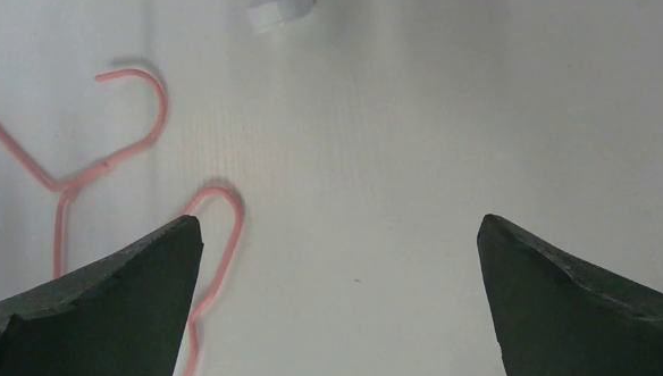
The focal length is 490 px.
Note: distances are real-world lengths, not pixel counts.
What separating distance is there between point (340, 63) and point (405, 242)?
0.102 m

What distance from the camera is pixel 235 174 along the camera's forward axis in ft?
0.925

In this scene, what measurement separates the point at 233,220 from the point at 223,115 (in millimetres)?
63

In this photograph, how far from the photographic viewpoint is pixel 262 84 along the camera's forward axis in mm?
280

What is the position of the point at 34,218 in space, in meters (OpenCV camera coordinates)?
(-0.205, 0.021, 0.343)

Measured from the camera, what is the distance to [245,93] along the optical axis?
0.933ft

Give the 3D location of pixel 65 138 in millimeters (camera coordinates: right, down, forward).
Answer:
(-184, -35, 340)

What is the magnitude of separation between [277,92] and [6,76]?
0.785ft

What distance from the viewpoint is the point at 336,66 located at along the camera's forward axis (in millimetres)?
263

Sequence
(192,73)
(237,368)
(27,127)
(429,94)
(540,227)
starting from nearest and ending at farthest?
(540,227)
(429,94)
(237,368)
(192,73)
(27,127)

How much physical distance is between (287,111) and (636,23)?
0.174 metres

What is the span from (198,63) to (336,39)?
92 mm

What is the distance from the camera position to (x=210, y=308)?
0.280 metres

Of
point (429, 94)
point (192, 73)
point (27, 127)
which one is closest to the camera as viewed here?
point (429, 94)

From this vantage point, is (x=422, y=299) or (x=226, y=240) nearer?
(x=422, y=299)

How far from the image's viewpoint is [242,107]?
0.933 feet

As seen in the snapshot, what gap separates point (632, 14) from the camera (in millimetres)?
208

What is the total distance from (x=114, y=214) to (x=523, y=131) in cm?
24.9

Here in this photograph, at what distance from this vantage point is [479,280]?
0.224 m

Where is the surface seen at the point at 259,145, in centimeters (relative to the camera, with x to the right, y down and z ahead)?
(-4.0, -2.4, 27.7)

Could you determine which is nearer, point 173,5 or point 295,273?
point 295,273

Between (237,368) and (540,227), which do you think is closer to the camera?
(540,227)

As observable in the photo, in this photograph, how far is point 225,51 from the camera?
0.293 meters
